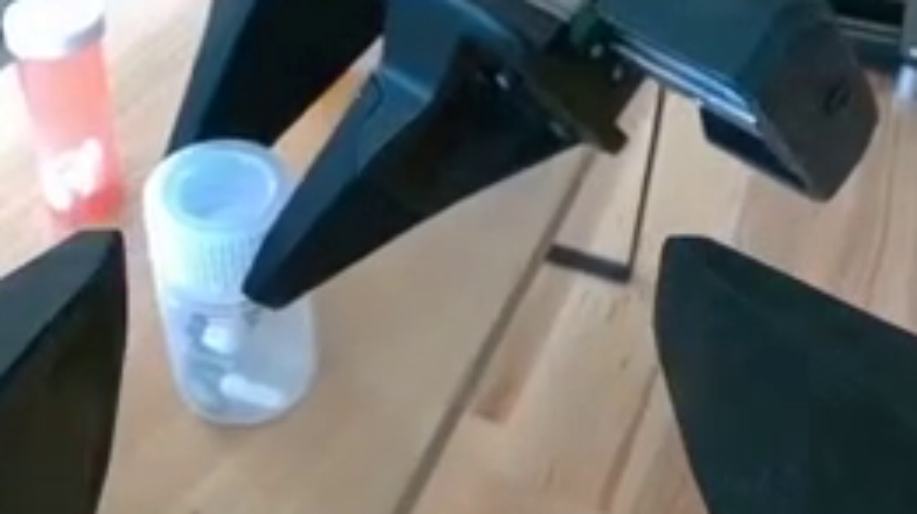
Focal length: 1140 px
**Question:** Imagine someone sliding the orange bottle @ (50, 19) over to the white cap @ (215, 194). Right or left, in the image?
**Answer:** right

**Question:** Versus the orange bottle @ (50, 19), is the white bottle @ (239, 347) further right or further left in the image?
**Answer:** right

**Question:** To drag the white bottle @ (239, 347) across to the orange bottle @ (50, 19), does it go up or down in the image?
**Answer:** up

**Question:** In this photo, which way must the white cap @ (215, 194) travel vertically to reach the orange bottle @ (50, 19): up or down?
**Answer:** up

